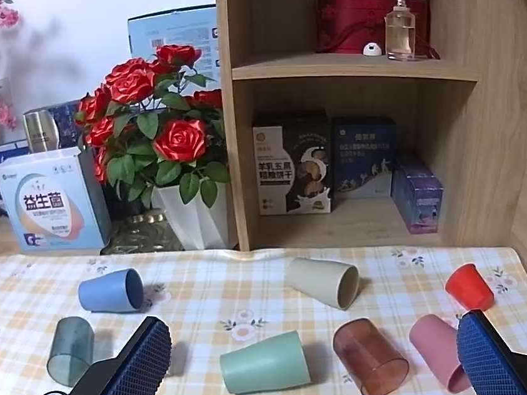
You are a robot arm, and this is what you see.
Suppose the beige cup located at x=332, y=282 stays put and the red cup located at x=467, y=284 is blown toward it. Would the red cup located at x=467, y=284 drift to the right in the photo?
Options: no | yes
no
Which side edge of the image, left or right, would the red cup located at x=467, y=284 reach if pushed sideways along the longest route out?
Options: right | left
left
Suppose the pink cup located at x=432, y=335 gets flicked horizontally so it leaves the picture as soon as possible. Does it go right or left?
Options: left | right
right
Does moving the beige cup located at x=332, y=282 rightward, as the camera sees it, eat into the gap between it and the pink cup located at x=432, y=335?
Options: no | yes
yes
